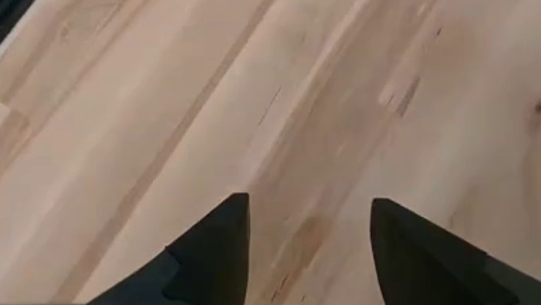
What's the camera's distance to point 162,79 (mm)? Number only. 273
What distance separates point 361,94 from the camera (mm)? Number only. 264
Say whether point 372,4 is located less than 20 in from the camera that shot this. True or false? True
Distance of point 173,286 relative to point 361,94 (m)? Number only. 0.220
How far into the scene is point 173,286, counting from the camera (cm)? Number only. 6.2
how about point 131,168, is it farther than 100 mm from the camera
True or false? True
